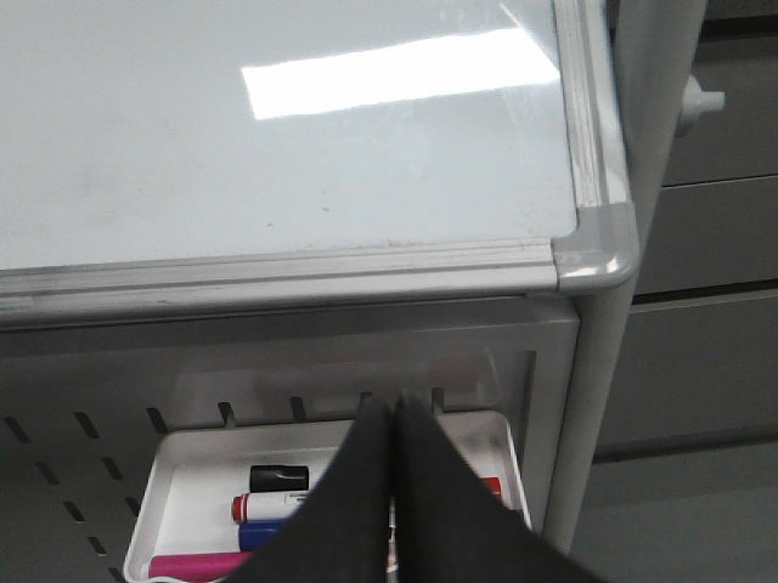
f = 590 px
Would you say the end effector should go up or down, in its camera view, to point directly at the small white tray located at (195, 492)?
down
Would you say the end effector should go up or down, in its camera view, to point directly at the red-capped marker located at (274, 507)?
down
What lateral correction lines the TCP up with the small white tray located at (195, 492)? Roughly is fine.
11 centimeters to the left
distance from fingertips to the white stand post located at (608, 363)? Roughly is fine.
21 centimeters
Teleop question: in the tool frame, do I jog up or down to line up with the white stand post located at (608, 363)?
down
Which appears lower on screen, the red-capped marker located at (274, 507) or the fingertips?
the red-capped marker located at (274, 507)
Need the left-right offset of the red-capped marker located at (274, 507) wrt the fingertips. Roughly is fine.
6 centimeters to the left
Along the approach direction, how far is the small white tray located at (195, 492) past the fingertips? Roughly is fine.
18 centimeters
